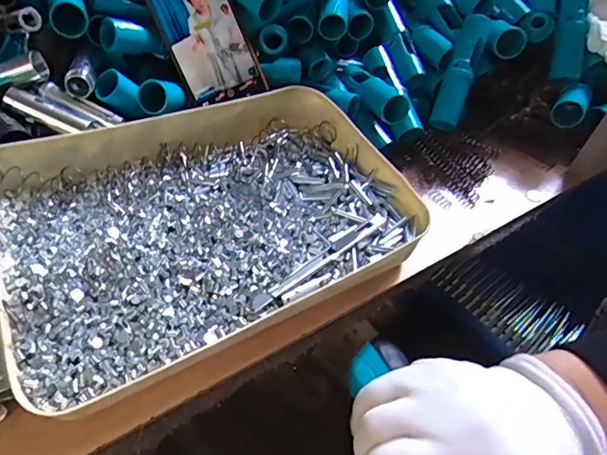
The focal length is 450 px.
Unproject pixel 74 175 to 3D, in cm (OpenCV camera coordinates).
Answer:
(-19.2, -4.3, 36.1)

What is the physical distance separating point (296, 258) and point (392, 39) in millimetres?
318

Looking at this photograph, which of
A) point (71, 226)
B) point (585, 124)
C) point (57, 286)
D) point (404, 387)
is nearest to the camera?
point (404, 387)

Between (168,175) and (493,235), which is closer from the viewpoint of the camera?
(168,175)

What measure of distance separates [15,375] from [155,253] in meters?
0.118

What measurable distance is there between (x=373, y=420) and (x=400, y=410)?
15mm

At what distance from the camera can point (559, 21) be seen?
506 millimetres

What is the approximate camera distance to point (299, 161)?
45.1 cm

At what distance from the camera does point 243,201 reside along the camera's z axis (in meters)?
0.391

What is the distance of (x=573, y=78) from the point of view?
1.695ft

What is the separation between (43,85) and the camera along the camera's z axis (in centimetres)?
37.2

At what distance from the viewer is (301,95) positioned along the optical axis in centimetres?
47.0

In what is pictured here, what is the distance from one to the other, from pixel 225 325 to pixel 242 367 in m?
0.047

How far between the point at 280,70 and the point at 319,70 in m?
0.046

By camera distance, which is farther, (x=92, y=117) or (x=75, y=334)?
(x=92, y=117)

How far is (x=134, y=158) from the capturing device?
408 mm

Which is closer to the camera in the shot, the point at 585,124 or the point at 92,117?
the point at 92,117

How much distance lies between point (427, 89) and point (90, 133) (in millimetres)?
358

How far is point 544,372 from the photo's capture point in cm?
26.3

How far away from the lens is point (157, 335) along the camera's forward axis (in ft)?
0.936

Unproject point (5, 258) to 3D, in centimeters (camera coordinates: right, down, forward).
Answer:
(-21.3, 2.2, 30.4)

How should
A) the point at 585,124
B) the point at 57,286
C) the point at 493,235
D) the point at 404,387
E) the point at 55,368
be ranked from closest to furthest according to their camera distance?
the point at 404,387 → the point at 55,368 → the point at 57,286 → the point at 493,235 → the point at 585,124

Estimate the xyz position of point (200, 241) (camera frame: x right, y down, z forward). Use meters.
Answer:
(-0.080, 0.011, 0.342)
